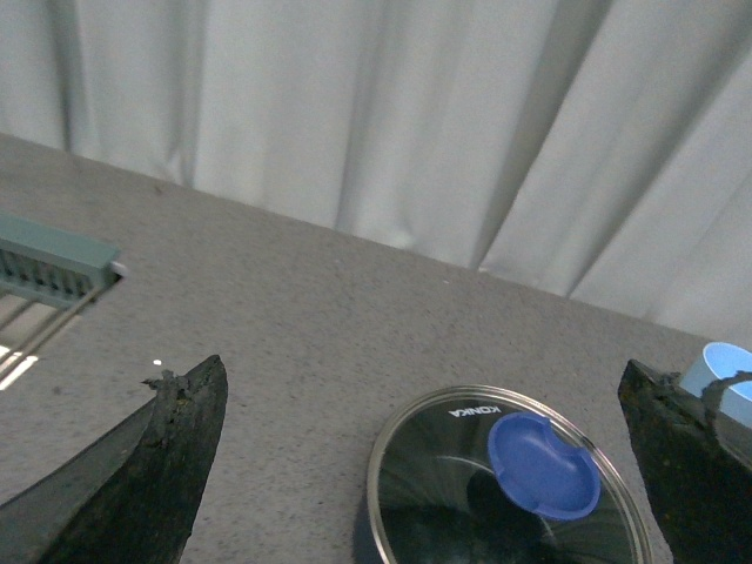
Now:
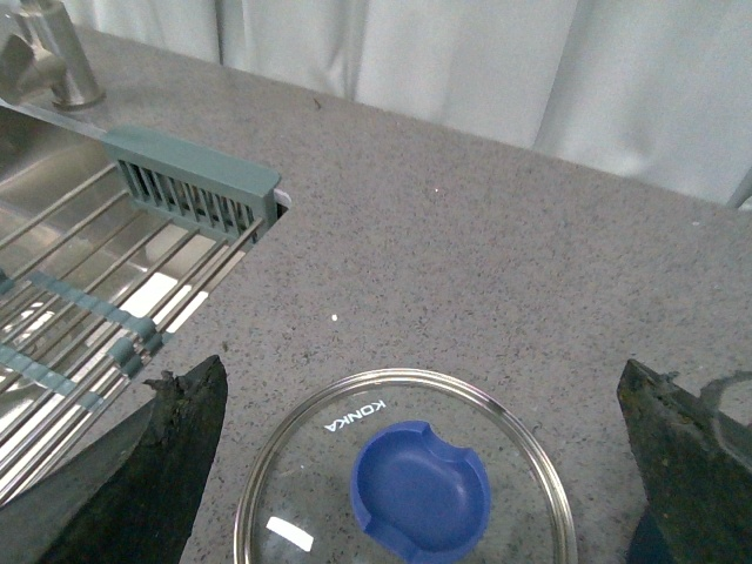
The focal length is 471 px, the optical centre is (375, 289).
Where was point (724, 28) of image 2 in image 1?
[439, 154]
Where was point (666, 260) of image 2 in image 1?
[421, 308]
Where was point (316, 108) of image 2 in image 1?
[156, 194]
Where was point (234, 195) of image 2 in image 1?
[73, 267]
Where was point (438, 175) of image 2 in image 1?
[256, 249]
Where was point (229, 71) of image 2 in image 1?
[75, 158]
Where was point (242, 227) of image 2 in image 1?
[81, 294]
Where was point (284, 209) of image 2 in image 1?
[120, 278]
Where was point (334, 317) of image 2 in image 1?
[157, 362]
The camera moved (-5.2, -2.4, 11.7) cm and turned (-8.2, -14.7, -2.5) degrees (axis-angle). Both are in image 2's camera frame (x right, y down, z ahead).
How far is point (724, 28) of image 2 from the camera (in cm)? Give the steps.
Match in image 1: (439, 154)
Lens distortion: small
With the camera's turn undone = (439, 154) rotated by (8.2, 14.7, 2.5) degrees = (586, 70)
Parallax in x = 586 − 724 = -138 px
Pixels from centre = 586 − 375 = 211 px
Depth = (focal length × move right − pixels from centre × move ahead) / parallax = (471 × (-5.2) − 211 × 11.7) / (-138) = (-2449.2 − 2468.7) / (-138) = -4917.9 / (-138) = 35.6 cm
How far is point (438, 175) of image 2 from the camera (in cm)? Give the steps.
Match in image 1: (256, 249)
Lens distortion: small
With the camera's turn undone = (256, 249) rotated by (8.2, 14.7, 2.5) degrees = (381, 179)
Parallax in x = 381 − 438 = -57 px
Pixels from centre = 381 − 375 = 6 px
Depth = (focal length × move right − pixels from centre × move ahead) / parallax = (471 × (-5.2) − 6 × 11.7) / (-57) = (-2449.2 − 70.2) / (-57) = -2519.4 / (-57) = 44.2 cm
